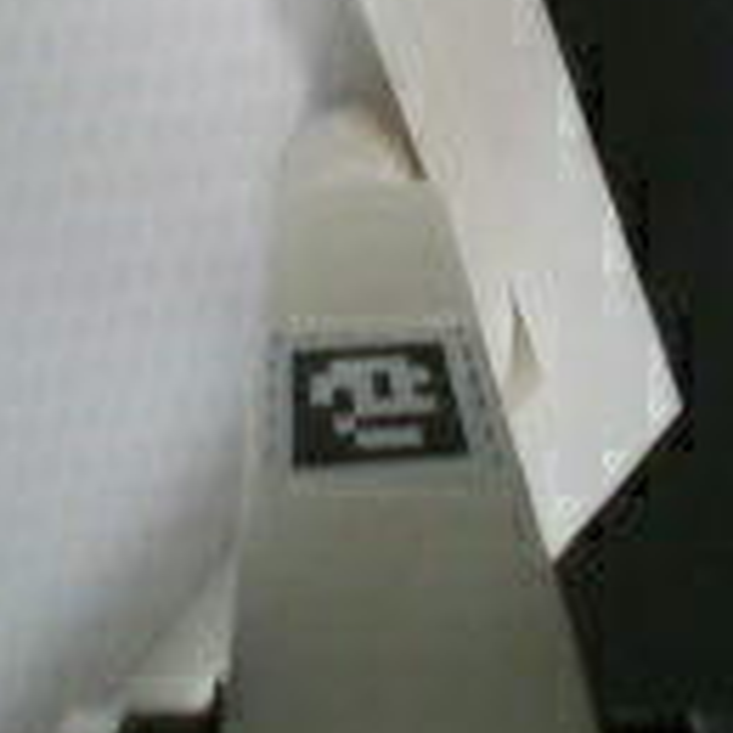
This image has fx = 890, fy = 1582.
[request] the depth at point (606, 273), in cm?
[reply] 17.2 centimetres
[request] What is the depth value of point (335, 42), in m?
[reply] 0.185 metres
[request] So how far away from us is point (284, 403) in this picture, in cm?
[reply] 9.3 centimetres
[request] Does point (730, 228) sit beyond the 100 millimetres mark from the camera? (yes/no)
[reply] yes
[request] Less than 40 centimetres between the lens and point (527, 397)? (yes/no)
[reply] yes
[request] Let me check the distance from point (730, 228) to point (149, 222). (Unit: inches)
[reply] 5.1 inches
